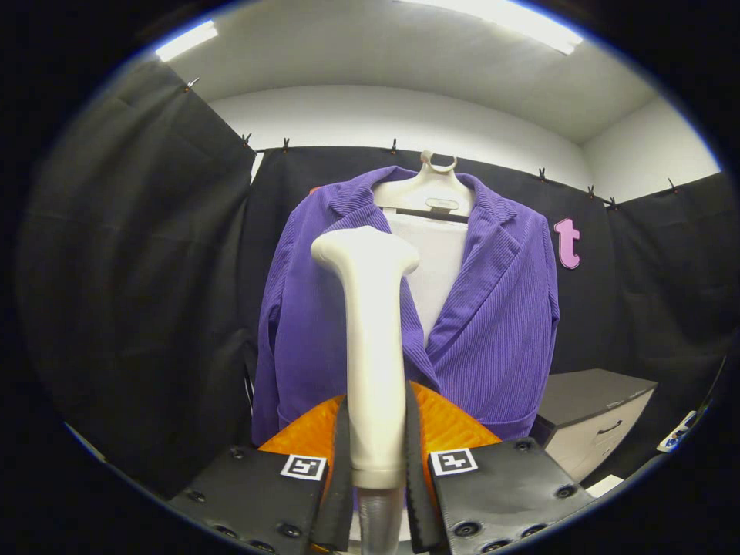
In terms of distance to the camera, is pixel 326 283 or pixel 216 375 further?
pixel 216 375

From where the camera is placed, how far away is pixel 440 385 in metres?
0.26

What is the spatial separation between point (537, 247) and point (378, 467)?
0.39 meters

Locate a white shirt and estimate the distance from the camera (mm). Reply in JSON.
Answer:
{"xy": [437, 266], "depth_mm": 321}

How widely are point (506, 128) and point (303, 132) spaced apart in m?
1.73

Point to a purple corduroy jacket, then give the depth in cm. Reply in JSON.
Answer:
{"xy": [489, 324], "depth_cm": 28.8}

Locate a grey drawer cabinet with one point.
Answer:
[593,416]

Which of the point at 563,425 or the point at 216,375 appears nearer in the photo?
the point at 563,425

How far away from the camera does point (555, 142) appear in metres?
1.59

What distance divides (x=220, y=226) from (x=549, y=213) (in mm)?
1497

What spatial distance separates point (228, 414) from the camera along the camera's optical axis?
2.572 ft

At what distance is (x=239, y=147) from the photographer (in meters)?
0.93

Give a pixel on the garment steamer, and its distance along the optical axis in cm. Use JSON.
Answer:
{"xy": [370, 331], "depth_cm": 12.9}

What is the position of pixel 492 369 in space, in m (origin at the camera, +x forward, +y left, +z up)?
(0.276, -0.157, -0.135)

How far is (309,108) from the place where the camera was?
1.66m

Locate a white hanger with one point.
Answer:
(428, 189)

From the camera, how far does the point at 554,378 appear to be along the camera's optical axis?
53.7cm

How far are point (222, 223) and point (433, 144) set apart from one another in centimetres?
151.1

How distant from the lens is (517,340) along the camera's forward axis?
285mm

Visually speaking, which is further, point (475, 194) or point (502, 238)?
point (475, 194)

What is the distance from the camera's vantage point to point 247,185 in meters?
1.06

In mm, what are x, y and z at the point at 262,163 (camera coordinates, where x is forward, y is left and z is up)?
(1114, 569, 694)
